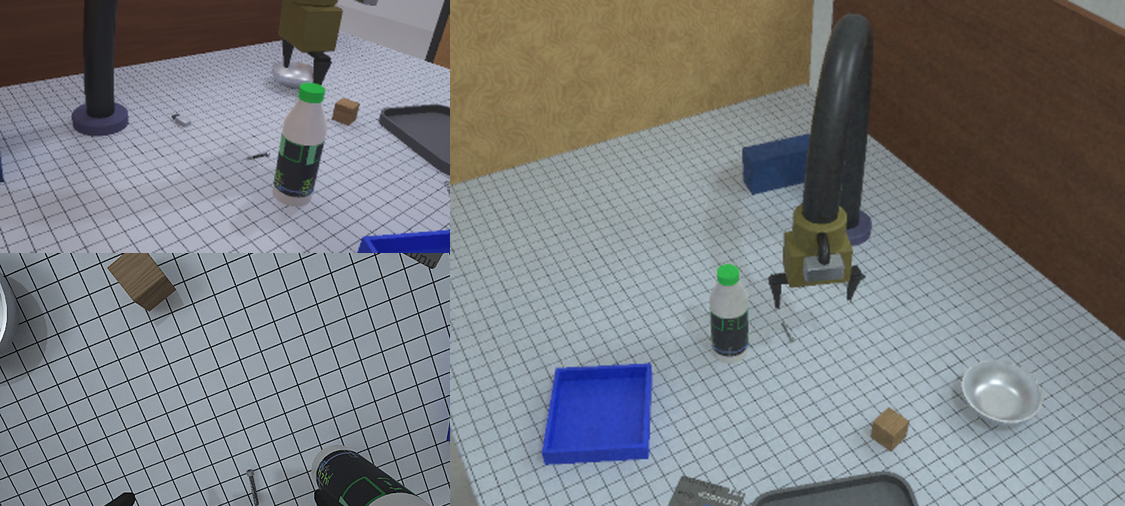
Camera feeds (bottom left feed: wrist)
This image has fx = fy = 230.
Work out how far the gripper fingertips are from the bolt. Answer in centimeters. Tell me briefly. Distance from the fingertips to the bolt: 12.8 cm.
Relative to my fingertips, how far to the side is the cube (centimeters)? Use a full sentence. The sideways correction needed to align the end effector with the cube is 7.5 cm to the left.
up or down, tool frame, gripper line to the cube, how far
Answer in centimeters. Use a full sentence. The up/down move of the end effector in its own frame that lines it up with the cube is 14.1 cm up.
